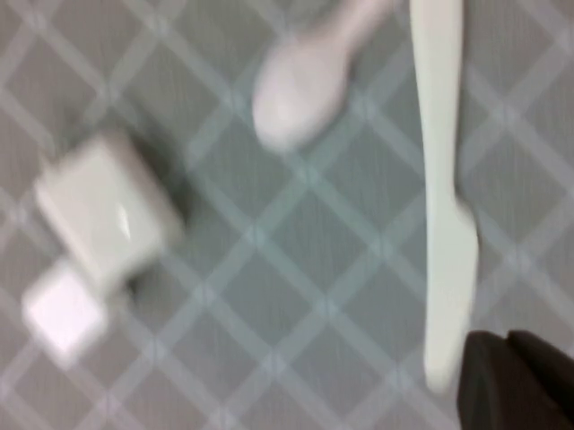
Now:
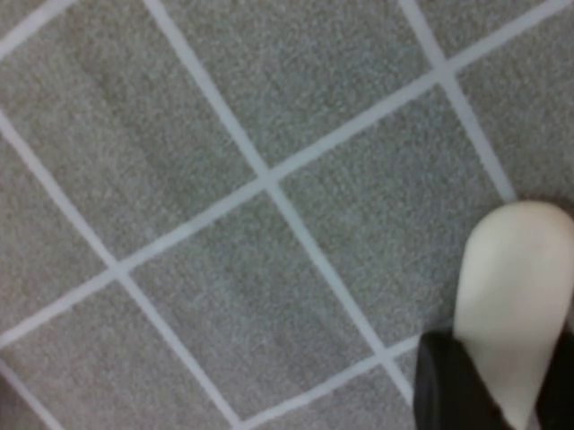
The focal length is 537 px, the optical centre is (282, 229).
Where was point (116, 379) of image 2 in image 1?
[246, 189]
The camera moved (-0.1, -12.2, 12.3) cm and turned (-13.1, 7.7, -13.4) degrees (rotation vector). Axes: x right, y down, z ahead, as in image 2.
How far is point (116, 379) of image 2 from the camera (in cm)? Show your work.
Same point in image 1: (246, 189)
Lens distortion: small
Without the rotation = (246, 189) rotated by (13.1, -7.7, 13.4) degrees = (195, 44)
Shift in y = 44 - 379 = -335 px
Pixels from centre = 44 - 229 = -185 px
Depth = (focal length * move down - pixels from centre * move ahead) / shift = (537 * (-12.2) - (-185) * 12.3) / (-335) = (-6551.4 - (-2275.5)) / (-335) = -4275.9 / (-335) = 12.8 cm
